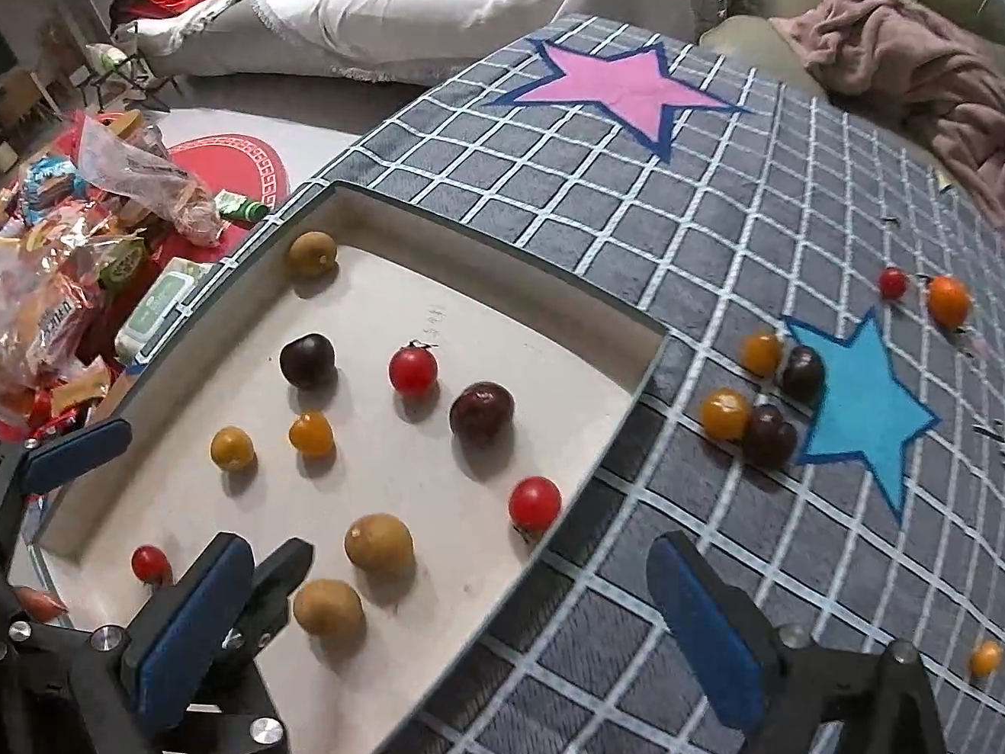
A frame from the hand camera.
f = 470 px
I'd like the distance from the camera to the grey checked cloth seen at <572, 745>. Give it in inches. Roughly 5.9 in.
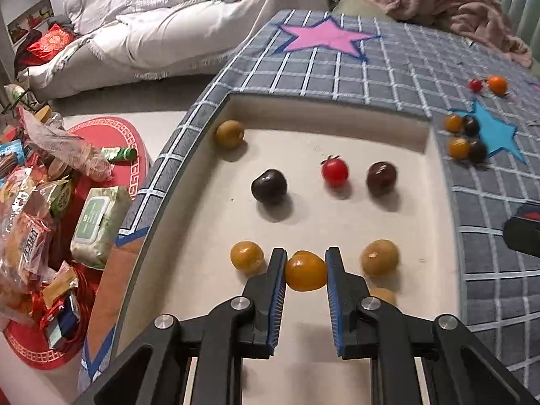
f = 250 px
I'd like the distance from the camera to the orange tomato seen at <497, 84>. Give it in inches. Roughly 12.4 in.
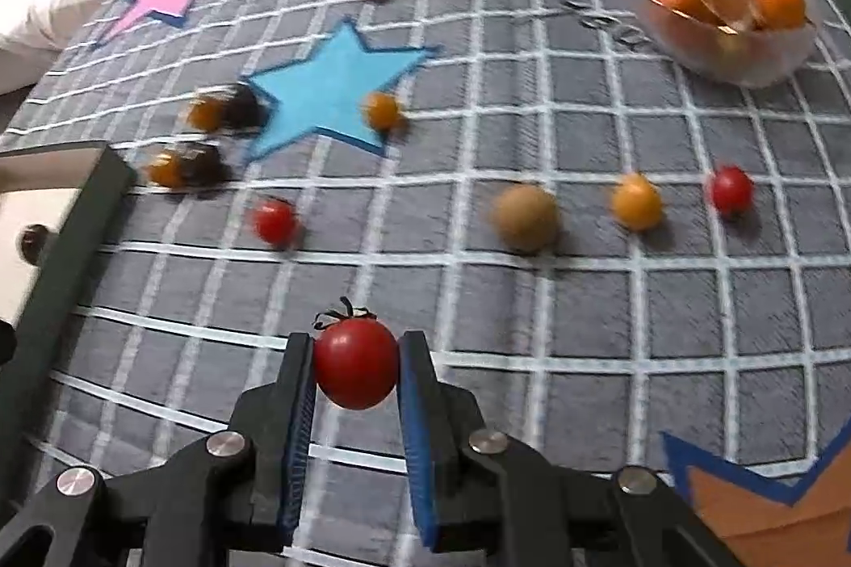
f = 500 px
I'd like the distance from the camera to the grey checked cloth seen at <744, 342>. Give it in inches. Roughly 5.7 in.
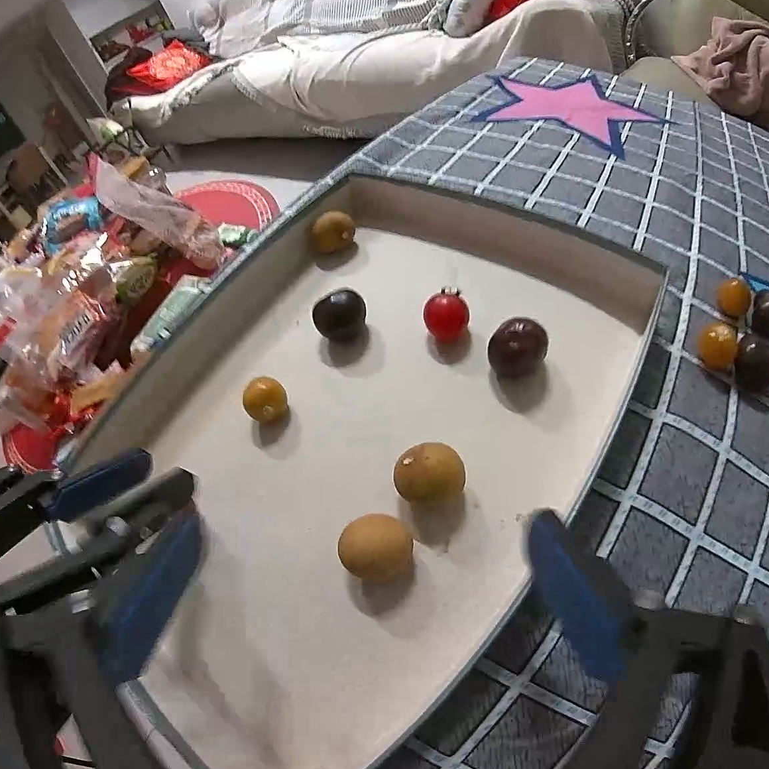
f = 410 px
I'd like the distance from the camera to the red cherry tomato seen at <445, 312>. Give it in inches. Roughly 7.2 in.
